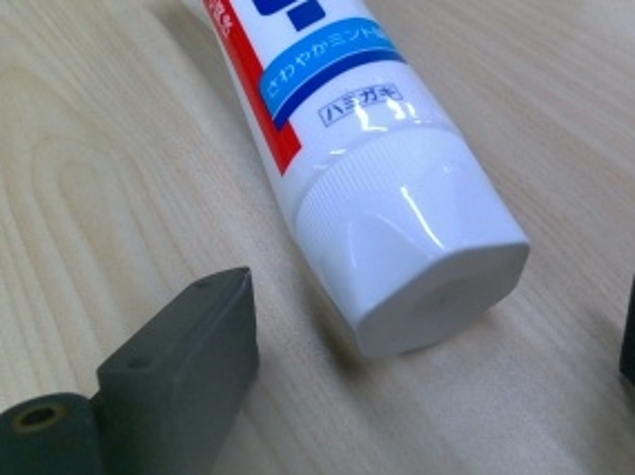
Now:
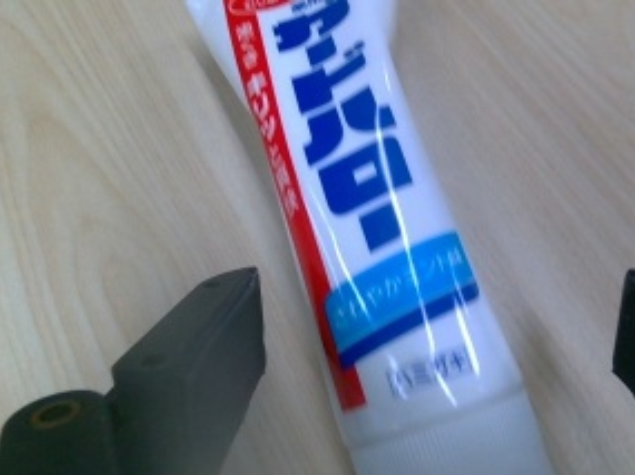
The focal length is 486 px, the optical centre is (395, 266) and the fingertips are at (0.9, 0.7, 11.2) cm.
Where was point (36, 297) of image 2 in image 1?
out of view
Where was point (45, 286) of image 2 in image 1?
[0, 191]
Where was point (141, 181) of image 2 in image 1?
[101, 103]
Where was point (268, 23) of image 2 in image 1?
out of view
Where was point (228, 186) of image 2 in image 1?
[185, 100]
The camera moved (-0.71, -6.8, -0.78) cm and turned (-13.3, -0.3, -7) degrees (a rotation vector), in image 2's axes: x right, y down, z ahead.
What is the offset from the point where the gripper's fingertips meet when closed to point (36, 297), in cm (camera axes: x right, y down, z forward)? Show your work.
Same point in image 1: out of view, so can't triangulate
Depth by eye ≈ 12.8 cm
Right of the camera = (x − centre x) × depth ÷ focal length = (36 − 395) × 12.8 ÷ 486 = -9.5 cm
Down from the camera = (y − centre y) × depth ÷ focal length = (297 − 266) × 12.8 ÷ 486 = 0.8 cm
Offset = (right, down, depth) − fingertips = (-9.5, 0.8, 12.8) − (0.9, 0.7, 11.2) = (-10.4, 0.1, 1.6) cm
Would closing now pinch that exact spot? no
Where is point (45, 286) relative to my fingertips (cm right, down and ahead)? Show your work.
Same point in image 1: (0, 191)
Lens distortion: small
Corrected for the turn = (0, 191) rotated by (13.3, 0.3, 7) degrees = (-7, 17)
Parallax in y = 17 − 286 = -269 px
Pixels from centre = 17 − 266 = -249 px
Depth = (focal length × move down − pixels from centre × move ahead) ÷ parallax = (486 × (-6.8) − (-249) × (-0.78)) ÷ (-269) = (-3304.8 − 194.22) ÷ (-269) = -3499.02 ÷ (-269) = 13.0 cm
Right of the camera = (x − centre x) × depth ÷ focal length = (45 − 395) × 13.0 ÷ 486 = -9.4 cm
Down from the camera = (y − centre y) × depth ÷ focal length = (286 − 266) × 13.0 ÷ 486 = 0.5 cm
Offset = (right, down, depth) − fingertips = (-9.4, 0.5, 13.0) − (0.9, 0.7, 11.2) = (-10.3, -0.2, 1.8) cm
Would closing now pinch that exact spot? no
